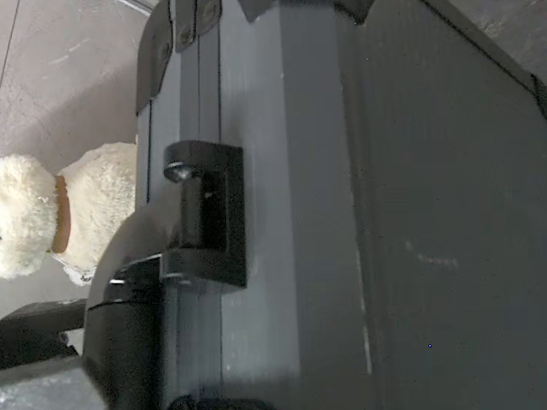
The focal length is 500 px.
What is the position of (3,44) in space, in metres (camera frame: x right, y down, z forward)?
(-0.328, -0.181, 0.602)

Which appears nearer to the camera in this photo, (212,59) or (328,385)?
(328,385)

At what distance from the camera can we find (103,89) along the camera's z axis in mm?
682

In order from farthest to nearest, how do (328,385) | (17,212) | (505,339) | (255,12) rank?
(17,212)
(505,339)
(255,12)
(328,385)

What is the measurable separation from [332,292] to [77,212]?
18.84 inches

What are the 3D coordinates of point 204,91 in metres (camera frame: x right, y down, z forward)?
(-0.022, -0.033, 0.155)

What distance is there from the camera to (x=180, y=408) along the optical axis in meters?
0.126

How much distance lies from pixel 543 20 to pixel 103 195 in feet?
1.392

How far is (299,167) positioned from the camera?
11.8 cm

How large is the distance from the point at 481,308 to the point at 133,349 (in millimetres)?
105

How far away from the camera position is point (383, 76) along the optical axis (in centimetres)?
14.7

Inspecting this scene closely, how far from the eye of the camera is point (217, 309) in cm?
12.7

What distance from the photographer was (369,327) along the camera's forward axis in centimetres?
11.2

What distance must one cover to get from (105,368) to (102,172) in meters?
0.430

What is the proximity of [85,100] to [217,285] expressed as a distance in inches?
24.24

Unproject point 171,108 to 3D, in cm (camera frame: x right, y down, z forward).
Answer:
(-3.5, -3.1, 17.1)

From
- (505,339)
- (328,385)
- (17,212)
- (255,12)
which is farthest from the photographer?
(17,212)

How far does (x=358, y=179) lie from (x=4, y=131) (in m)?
0.605

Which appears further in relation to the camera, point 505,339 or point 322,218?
point 505,339

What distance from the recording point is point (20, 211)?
0.491 metres

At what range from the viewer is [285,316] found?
0.108 m

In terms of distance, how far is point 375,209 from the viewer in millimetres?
126
